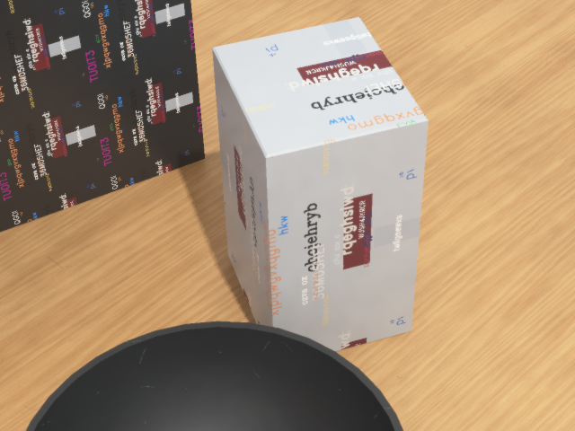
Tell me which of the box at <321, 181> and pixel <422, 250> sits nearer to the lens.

The box at <321, 181> sits closer.

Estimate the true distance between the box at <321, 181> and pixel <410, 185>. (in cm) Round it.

Roughly 4 cm in a straight line.

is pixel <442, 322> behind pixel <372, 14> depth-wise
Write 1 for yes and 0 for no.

0

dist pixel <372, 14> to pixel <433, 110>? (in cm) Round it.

10 cm or so.

